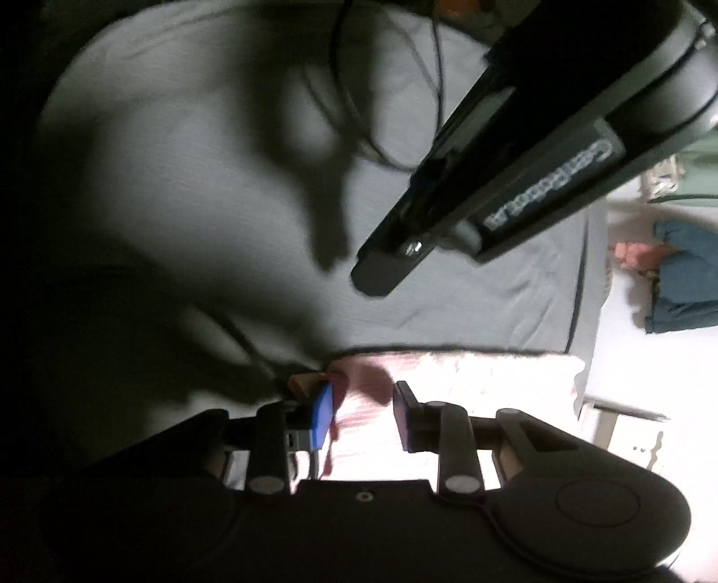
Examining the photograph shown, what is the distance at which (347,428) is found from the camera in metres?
0.16

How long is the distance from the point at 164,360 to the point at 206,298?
0.03 metres

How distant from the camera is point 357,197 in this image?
16.1 cm

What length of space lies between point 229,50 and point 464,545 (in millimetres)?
179

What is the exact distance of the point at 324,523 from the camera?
0.156 ft

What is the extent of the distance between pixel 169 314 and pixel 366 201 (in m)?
0.11

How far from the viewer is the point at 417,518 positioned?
49 millimetres

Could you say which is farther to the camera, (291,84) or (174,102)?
(291,84)

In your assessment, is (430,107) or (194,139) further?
(430,107)

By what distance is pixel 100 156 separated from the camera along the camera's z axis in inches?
3.19

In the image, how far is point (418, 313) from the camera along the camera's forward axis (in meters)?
0.20

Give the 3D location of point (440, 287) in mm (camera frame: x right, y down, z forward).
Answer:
(46, -13, 206)

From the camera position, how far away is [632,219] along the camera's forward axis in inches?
50.38

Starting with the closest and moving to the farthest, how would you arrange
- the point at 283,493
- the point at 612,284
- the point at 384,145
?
the point at 283,493 → the point at 384,145 → the point at 612,284

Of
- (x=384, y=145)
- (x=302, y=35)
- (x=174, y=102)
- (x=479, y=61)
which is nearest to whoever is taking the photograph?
(x=174, y=102)

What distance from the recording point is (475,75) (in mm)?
223

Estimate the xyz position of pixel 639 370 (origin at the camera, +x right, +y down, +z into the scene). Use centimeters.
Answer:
(142.5, 32.4, 128.8)

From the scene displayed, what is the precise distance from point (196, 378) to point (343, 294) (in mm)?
79

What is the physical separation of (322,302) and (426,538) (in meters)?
0.12

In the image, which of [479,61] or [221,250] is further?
[479,61]

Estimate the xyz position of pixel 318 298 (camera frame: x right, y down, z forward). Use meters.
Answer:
(-0.022, -0.004, 0.153)

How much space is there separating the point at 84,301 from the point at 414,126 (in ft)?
0.64

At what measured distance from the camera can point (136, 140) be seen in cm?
9.0
